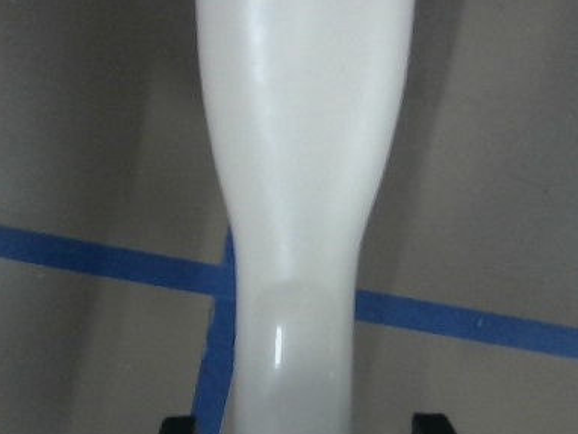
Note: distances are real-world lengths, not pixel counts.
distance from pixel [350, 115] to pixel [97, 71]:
7.8cm
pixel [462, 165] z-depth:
18.3cm
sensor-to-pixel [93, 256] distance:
18.9cm
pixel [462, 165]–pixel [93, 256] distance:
10.1cm
